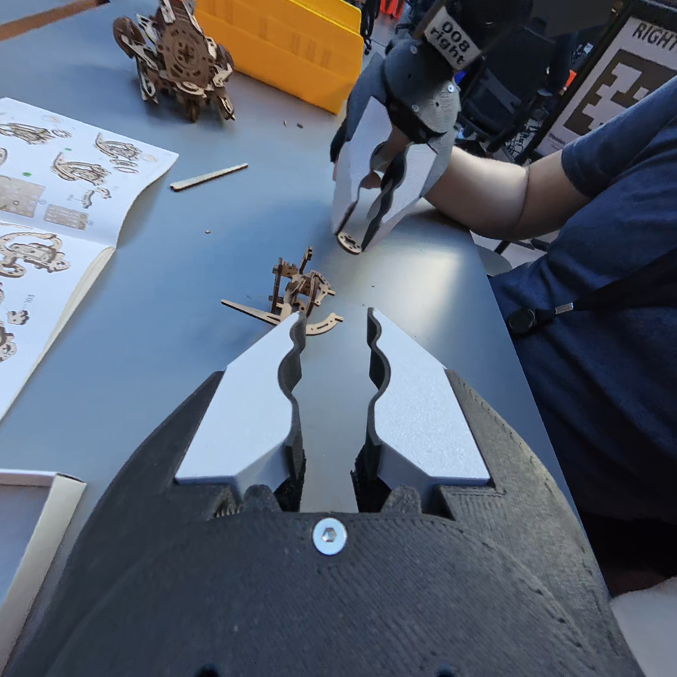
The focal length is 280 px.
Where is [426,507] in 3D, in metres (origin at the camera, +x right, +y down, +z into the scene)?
(0.021, 0.040, 0.067)

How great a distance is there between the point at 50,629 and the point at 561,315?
0.37 m

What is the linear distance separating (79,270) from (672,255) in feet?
1.40

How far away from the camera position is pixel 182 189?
0.27 m

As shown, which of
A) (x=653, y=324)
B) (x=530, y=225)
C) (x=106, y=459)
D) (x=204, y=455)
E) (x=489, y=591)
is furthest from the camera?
(x=530, y=225)

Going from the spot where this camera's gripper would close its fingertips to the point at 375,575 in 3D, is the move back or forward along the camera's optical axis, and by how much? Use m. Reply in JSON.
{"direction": "back", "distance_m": 0.107}

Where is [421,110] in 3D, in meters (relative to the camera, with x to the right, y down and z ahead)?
(0.065, -0.178, 0.222)

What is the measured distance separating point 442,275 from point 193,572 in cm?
34.6

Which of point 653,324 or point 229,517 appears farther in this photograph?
point 653,324

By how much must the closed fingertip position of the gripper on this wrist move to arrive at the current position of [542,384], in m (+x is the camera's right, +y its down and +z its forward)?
(0.207, 0.061, 0.136)

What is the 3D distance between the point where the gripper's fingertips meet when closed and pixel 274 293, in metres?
0.06

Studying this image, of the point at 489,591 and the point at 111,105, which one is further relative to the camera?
the point at 111,105

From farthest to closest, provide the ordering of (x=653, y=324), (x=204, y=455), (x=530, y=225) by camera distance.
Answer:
(x=530, y=225) > (x=653, y=324) > (x=204, y=455)

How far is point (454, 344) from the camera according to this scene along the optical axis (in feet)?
0.92

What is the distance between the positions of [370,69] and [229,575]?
0.29 metres

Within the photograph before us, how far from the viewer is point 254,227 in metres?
0.27

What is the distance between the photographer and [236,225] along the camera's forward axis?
10.52 inches

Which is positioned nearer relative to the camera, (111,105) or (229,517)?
(229,517)

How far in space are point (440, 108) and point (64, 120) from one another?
338mm

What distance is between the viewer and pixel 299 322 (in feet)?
0.40

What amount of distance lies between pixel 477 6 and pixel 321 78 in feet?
1.17

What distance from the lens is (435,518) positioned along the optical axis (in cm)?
5.3

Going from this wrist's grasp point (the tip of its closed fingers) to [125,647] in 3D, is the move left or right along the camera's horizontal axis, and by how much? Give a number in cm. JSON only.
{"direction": "left", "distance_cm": 2.9}

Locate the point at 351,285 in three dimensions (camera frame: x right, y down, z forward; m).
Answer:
(0.012, -0.052, 0.276)

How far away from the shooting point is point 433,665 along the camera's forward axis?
38 mm

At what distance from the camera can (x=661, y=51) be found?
59.9 cm

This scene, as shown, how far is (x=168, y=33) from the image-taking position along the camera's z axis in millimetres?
280
